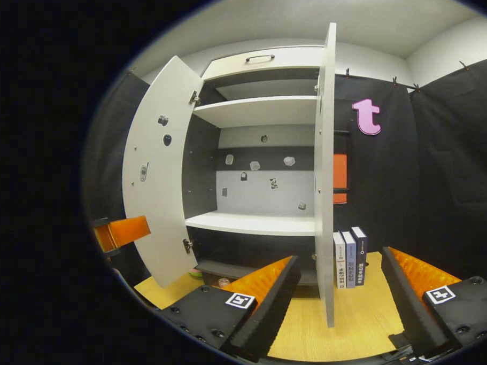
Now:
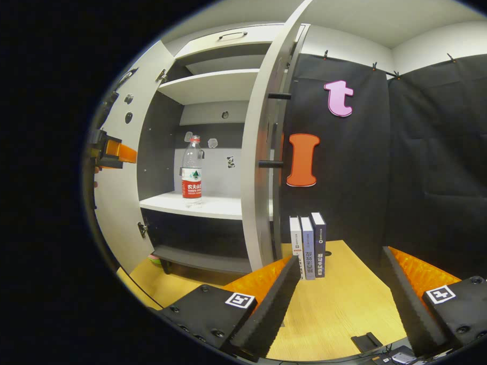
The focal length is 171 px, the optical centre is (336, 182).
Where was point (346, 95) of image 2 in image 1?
[373, 114]
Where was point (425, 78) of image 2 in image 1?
[444, 89]
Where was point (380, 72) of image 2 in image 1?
[401, 86]
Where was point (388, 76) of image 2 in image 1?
[409, 90]
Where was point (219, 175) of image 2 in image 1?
[262, 195]
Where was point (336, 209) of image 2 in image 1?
[374, 222]
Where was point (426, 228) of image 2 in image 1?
[458, 236]
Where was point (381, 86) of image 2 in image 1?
[404, 100]
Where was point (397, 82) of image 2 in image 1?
[419, 94]
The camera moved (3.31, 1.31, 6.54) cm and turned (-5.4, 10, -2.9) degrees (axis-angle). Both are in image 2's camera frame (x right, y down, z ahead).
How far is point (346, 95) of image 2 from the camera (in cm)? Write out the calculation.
In image 1: (373, 114)
Lens distortion: too large to triangulate
Depth by eye ≈ 99.5 cm
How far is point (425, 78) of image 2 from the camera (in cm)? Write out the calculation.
In image 1: (444, 89)
Lens distortion: too large to triangulate
Depth by eye ≈ 82.2 cm
